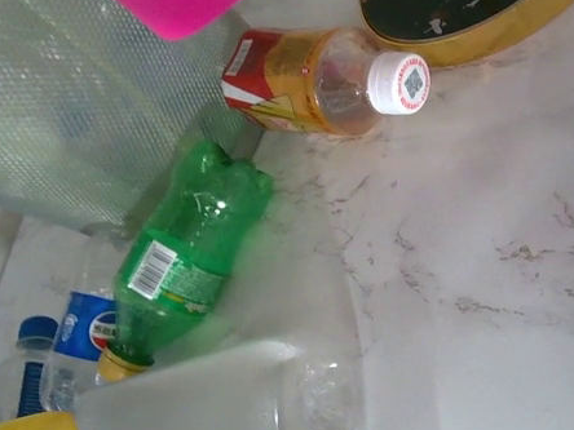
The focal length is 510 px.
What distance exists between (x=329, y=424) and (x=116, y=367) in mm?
166

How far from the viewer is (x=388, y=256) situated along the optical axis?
25.5 centimetres

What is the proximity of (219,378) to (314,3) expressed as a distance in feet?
0.989

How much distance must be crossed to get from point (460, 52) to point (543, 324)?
14.9 centimetres

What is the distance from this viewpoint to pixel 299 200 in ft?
1.056

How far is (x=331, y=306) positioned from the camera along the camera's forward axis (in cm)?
26.8

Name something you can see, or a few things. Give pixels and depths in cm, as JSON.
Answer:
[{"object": "squarish bottle", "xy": [213, 415], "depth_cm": 21.6}]

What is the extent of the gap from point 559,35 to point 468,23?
0.043 m

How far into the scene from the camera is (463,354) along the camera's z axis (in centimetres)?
20.6

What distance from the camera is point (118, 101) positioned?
314mm

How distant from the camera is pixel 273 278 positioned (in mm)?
309

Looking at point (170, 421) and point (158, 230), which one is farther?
point (158, 230)

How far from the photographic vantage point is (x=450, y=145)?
0.839 feet

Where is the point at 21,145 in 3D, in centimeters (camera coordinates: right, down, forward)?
(-15.0, -3.9, 30.3)

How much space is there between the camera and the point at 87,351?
1.111 feet

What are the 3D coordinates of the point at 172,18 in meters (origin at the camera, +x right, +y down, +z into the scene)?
(-0.033, -0.057, 0.154)

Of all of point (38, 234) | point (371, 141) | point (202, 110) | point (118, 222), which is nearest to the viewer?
point (371, 141)

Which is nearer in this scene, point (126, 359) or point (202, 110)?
point (126, 359)
